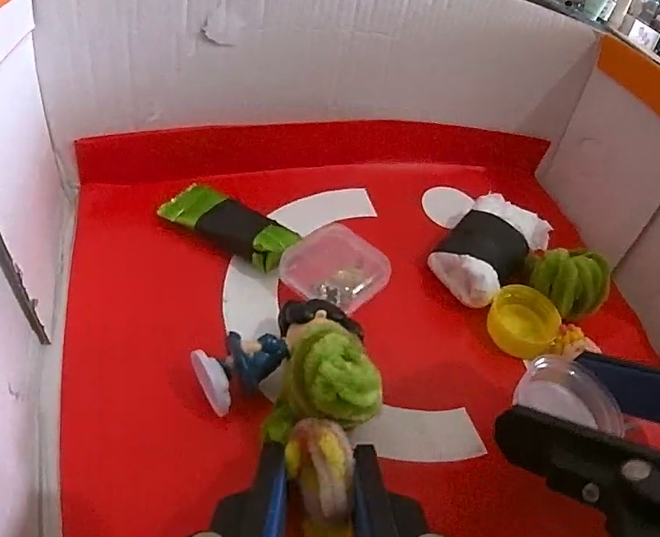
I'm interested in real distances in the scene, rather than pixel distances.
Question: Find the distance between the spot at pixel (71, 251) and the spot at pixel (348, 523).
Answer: Looks like 15.0 cm.

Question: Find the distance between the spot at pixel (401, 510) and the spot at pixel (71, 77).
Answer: Looks like 19.2 cm.

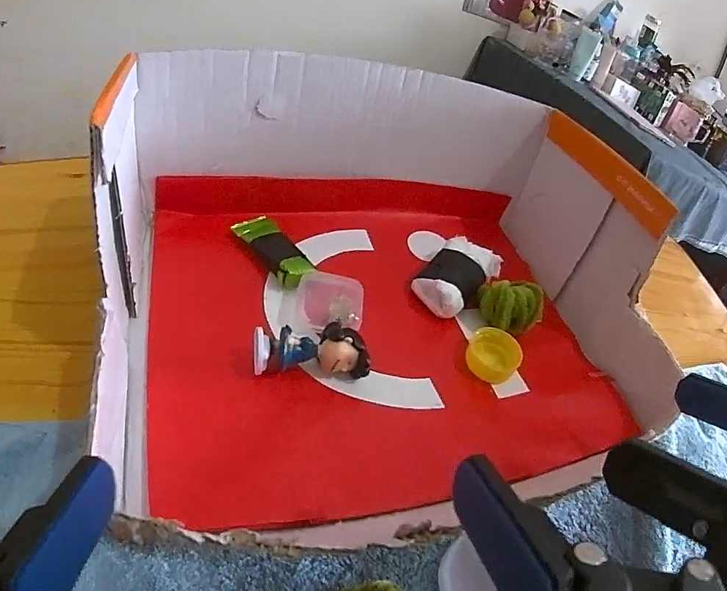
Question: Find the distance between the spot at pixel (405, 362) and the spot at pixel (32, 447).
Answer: Looks like 18.0 cm.

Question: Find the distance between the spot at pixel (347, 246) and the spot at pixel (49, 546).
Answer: Looks like 24.1 cm.

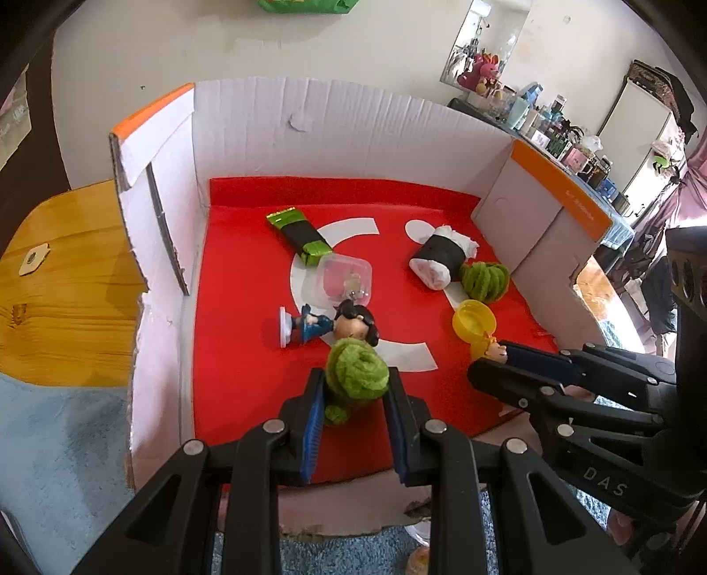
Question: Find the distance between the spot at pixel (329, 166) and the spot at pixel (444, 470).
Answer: Looks like 20.8 cm.

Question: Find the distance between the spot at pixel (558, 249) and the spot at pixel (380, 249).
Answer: Looks like 15.4 cm.

